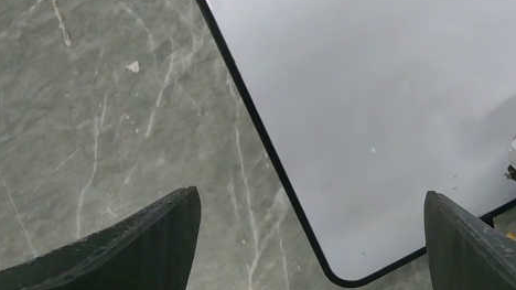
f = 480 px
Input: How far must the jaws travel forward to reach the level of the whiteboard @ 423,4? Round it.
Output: Approx. 0.20 m.
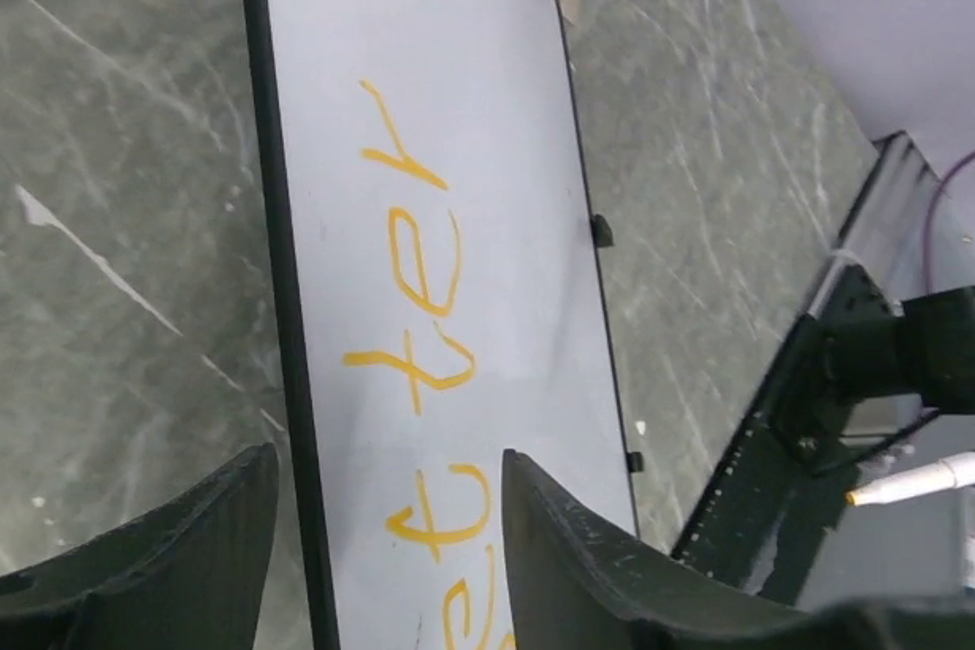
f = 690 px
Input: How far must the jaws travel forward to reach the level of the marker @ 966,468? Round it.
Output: Approx. 0.03 m.
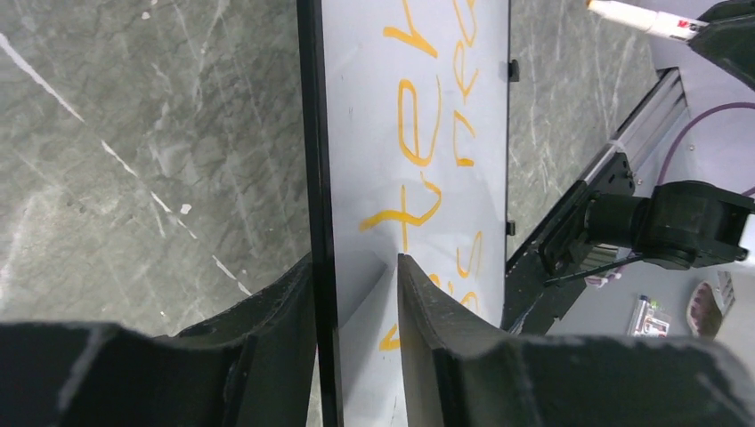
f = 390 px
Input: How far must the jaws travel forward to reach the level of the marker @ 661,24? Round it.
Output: Approx. 0.10 m.
